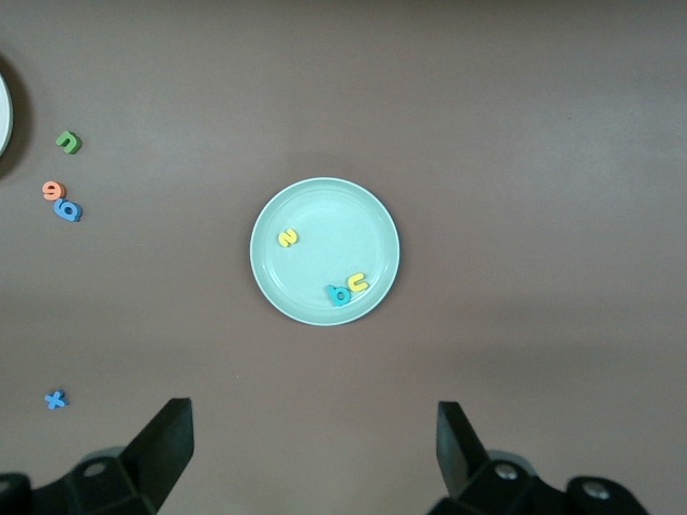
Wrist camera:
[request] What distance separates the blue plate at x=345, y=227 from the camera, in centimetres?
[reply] I'd say 57 cm.
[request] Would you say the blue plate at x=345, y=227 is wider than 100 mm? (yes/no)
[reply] yes
